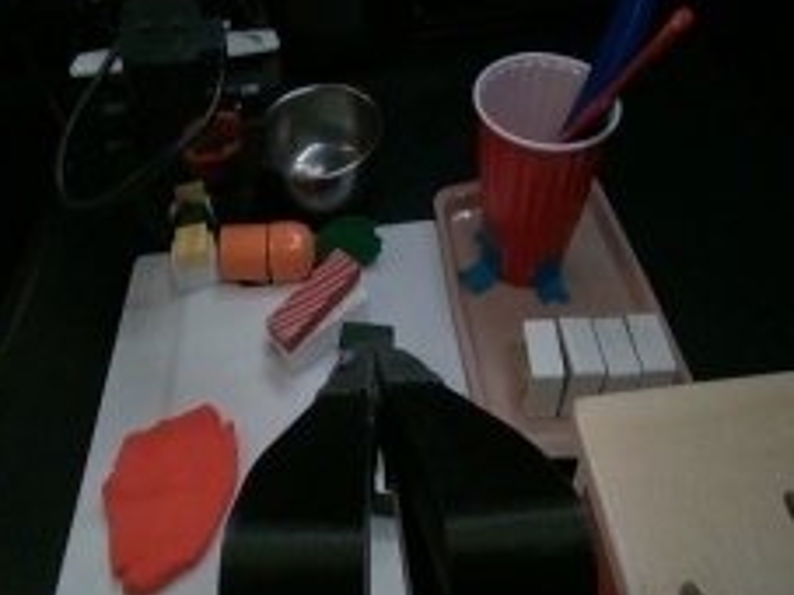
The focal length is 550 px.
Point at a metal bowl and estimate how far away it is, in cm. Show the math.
Location: (327, 131)
Edges: (290, 195), (342, 84)
Size in the image = sqrt((342 - 290)**2 + (195 - 84)**2) = 123 px
True size ~ 11.7 cm
Depth = focal length * true size / size in the image = 550 * 11.7 / 123 = 52.3 cm
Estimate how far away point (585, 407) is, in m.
0.243
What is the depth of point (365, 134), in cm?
51.9
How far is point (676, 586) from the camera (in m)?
0.203
